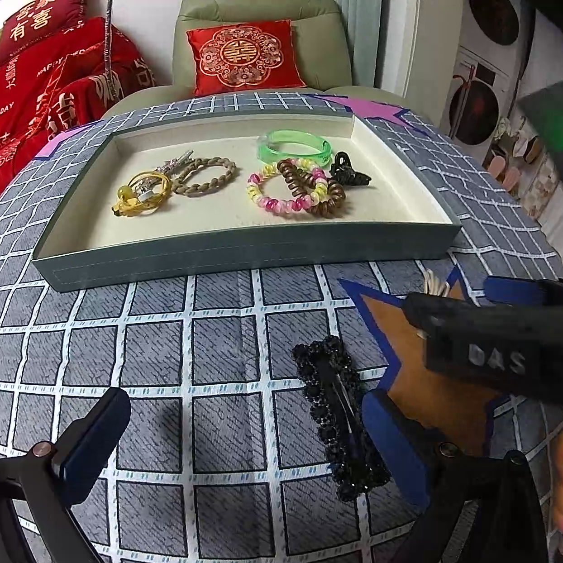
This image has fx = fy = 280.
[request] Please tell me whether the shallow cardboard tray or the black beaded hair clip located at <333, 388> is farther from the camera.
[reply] the shallow cardboard tray
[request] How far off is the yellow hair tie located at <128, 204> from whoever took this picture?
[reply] 7.8 in
